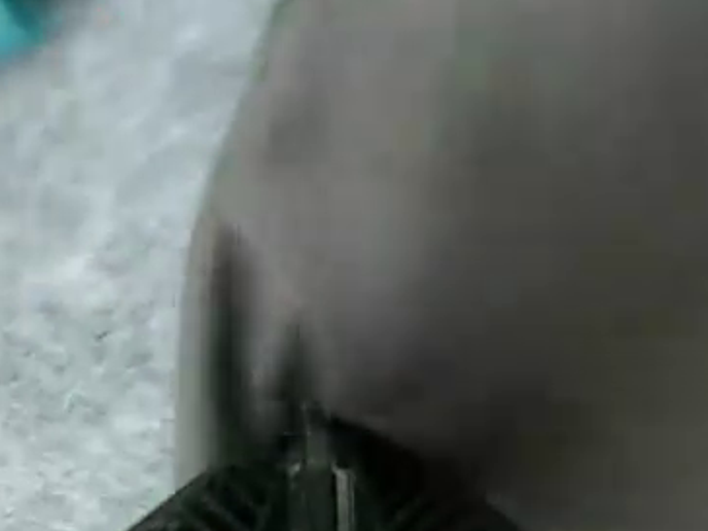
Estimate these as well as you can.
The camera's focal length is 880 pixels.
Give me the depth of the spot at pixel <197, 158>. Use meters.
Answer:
0.105 meters
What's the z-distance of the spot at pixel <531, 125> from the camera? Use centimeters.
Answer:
9.8 centimeters
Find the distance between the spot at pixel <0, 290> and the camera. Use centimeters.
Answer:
11.6 centimeters
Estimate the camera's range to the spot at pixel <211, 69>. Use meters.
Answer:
0.100 meters
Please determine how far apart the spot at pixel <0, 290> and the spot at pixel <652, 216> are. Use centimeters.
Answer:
8.2 centimeters
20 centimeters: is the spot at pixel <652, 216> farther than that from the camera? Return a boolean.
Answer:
false
